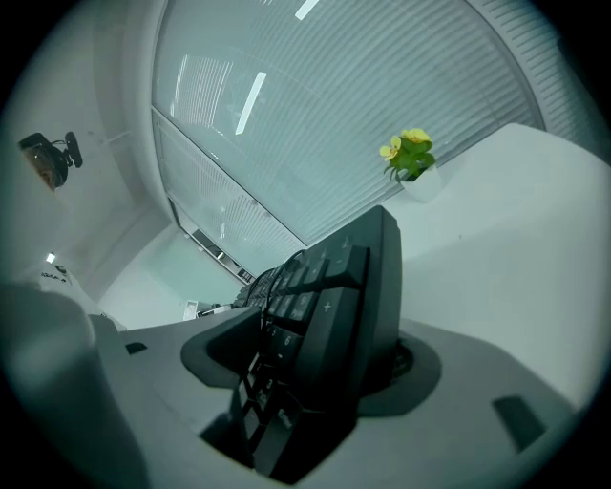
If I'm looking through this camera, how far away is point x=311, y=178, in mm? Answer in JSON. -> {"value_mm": 521}
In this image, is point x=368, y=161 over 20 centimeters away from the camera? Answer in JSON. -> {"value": true}
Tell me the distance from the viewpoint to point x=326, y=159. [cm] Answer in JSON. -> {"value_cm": 45.1}
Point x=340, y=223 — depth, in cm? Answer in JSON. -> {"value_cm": 58.7}
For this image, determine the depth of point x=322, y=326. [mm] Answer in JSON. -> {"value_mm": 65}
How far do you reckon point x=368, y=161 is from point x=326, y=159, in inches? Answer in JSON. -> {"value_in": 5.4}
